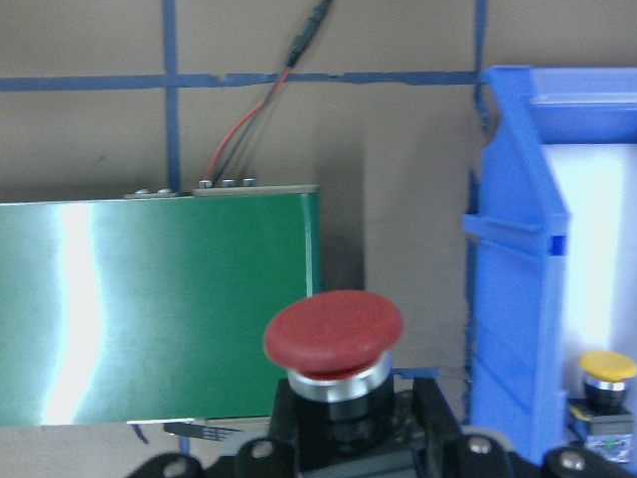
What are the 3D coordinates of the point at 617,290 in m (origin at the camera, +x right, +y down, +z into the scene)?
(0.242, 0.042, 0.376)

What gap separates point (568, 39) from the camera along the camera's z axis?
387mm

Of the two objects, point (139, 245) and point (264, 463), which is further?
point (139, 245)

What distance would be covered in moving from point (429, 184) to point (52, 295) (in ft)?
0.96

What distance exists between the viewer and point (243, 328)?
324 millimetres

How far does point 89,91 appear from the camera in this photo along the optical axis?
0.38 m

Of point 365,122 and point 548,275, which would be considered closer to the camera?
point 548,275

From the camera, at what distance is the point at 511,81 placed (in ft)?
1.03

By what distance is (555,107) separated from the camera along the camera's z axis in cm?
32.0

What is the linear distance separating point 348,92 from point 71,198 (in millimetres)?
246

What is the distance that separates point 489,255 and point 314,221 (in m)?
0.14

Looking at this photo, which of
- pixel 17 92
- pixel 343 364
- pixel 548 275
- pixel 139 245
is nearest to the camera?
pixel 343 364

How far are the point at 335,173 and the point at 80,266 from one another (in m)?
0.20

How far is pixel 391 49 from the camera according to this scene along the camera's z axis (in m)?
0.39

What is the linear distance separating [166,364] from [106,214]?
0.11 m

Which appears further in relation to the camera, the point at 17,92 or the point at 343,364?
the point at 17,92

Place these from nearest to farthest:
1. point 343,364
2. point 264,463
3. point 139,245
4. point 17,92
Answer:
point 264,463
point 343,364
point 139,245
point 17,92

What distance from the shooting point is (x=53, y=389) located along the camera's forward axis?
0.32 meters

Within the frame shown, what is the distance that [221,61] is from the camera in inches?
15.06

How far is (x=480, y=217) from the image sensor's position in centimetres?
35.8

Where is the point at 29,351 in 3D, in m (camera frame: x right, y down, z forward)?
(-0.198, 0.077, 0.321)

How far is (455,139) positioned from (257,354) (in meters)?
0.23

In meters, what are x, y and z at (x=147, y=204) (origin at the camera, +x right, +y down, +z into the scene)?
(-0.114, -0.023, 0.314)
